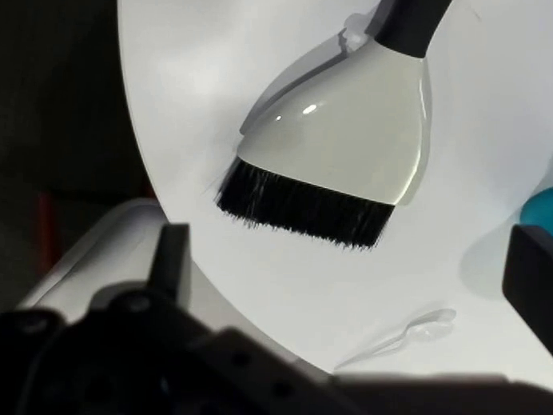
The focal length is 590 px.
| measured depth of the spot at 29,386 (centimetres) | 9.0 |
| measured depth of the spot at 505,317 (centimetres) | 60.4 |
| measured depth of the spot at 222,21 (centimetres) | 39.9 |
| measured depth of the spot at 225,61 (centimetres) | 41.9 |
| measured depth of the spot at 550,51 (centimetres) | 42.0 |
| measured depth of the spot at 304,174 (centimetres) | 45.1 |
